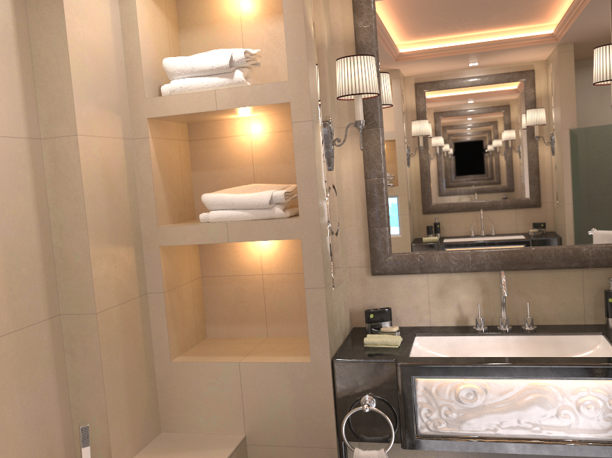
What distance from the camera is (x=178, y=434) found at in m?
2.58

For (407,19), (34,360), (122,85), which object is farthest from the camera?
(407,19)

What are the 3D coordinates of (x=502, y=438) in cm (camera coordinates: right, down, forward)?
(70, 76, 223)

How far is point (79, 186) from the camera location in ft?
7.15

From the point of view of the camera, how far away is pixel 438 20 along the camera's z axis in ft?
8.63

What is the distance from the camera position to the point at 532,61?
2.56 meters

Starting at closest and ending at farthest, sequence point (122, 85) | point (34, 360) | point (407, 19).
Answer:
point (34, 360), point (122, 85), point (407, 19)

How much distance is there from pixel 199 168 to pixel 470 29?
1.34 metres

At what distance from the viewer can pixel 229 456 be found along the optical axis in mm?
2351

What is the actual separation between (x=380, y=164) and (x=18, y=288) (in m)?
1.53

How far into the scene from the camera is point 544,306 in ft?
8.72

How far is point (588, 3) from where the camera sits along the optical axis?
2.48m

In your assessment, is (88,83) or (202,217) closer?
(88,83)

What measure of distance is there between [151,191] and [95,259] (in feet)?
1.37

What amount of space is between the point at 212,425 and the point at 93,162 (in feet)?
3.83

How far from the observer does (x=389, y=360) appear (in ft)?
7.69

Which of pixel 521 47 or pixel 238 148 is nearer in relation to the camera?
pixel 521 47

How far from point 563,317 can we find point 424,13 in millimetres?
1429

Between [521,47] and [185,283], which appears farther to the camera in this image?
[185,283]

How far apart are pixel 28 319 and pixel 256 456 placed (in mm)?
1056

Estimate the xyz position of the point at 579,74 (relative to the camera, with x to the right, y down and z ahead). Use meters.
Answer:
(1.11, -0.63, 2.52)

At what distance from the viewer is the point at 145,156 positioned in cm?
251

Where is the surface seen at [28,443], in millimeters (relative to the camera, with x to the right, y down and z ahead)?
(-927, 715, 2057)
